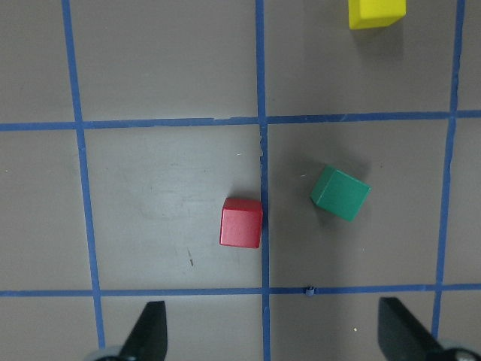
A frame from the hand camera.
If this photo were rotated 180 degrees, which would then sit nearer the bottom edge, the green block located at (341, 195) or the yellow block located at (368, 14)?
the yellow block
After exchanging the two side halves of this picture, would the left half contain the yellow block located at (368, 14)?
yes
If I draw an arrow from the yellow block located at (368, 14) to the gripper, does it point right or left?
left
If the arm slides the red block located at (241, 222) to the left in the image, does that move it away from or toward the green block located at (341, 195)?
away from
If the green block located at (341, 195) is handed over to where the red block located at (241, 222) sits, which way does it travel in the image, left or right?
left
